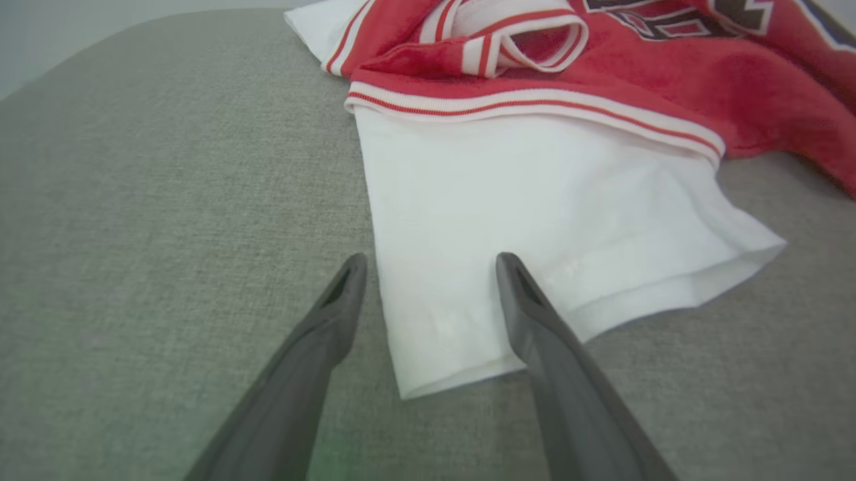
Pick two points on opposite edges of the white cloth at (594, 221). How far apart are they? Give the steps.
Real size ≈ 12.2 cm
Opposite edges: (375, 253), (728, 202)
Size in pixels = √((728 - 375)² + (253 - 202)²) = 357 px
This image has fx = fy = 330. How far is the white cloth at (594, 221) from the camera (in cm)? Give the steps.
Depth = focal length × real size / size in pixels = 330 × 12.2 / 357 = 11.3 cm
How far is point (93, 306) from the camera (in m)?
0.097
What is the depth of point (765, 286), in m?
0.103
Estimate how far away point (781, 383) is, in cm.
8.6
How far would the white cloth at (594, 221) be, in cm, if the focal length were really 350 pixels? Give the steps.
Depth = focal length × real size / size in pixels = 350 × 12.2 / 357 = 12.0 cm
